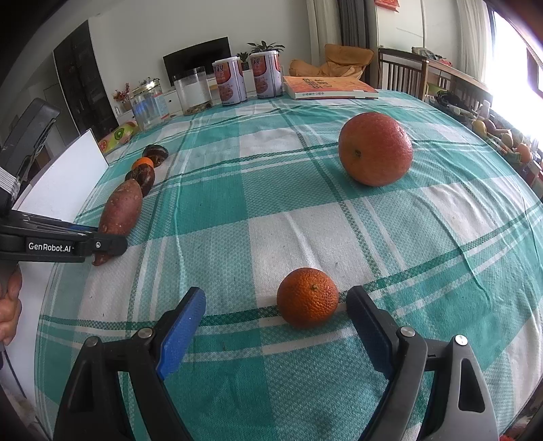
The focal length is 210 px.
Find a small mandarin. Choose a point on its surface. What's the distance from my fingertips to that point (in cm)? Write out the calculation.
Where the fingertips would meet: pixel (276, 290), depth ≈ 12.9 cm
Small mandarin: pixel (308, 297), depth ≈ 9.6 cm
Forward = object depth - fingertip depth = 9.6 - 12.9 = -3.3 cm
Right of the fingertips ≈ 1.5 cm
Down from the fingertips ≈ -0.6 cm
Distance = sqrt(forward^2 + right^2 + down^2) = sqrt((-3.3)^2 + 1.5^2 + (-0.6)^2) = 3.7 cm
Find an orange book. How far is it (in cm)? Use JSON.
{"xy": [329, 87], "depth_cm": 37.4}
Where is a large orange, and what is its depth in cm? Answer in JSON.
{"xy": [376, 148], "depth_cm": 14.3}
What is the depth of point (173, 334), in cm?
7.2
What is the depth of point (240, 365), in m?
0.097
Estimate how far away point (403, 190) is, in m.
0.171
